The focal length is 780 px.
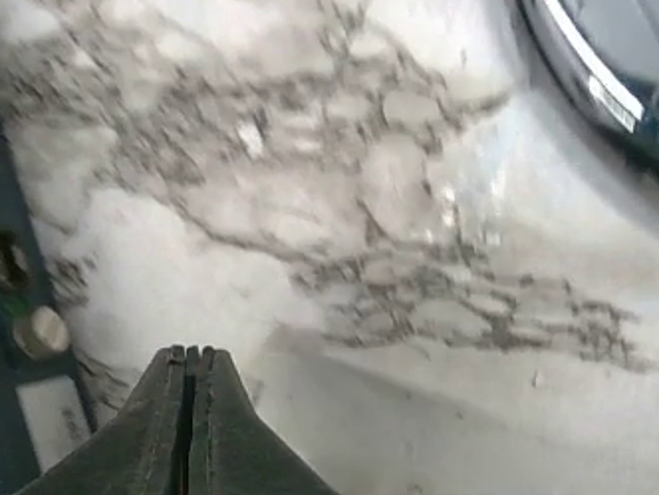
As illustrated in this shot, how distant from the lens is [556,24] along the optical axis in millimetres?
158

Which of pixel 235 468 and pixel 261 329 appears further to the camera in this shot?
pixel 261 329

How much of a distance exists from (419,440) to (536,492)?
24 mm

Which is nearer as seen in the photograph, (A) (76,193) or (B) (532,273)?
(B) (532,273)

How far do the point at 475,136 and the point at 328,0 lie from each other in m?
0.04

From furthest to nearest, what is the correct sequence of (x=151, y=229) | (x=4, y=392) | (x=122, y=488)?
(x=151, y=229) → (x=4, y=392) → (x=122, y=488)

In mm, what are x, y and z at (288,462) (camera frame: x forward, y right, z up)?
(90, -5, -25)

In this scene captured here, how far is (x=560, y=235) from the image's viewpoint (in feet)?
0.51

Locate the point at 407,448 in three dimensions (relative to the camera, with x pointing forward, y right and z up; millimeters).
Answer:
(164, 16, -42)

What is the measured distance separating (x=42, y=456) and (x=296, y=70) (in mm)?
100

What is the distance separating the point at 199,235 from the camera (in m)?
0.18

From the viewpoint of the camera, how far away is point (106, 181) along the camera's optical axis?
184mm

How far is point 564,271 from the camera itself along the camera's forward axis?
0.16 m

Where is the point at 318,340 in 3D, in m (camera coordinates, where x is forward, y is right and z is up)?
(0.169, -0.003, -0.020)

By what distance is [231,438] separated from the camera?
0.10 metres

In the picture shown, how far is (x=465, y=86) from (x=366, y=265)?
0.136 feet

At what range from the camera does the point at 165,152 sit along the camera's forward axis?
17.9 centimetres

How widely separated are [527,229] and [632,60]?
0.04 meters

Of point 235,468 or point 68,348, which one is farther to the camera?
point 68,348

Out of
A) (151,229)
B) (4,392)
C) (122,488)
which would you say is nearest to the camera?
(122,488)

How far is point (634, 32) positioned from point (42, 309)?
134 millimetres

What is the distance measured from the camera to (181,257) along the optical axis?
17.8cm

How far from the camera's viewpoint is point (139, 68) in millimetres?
182
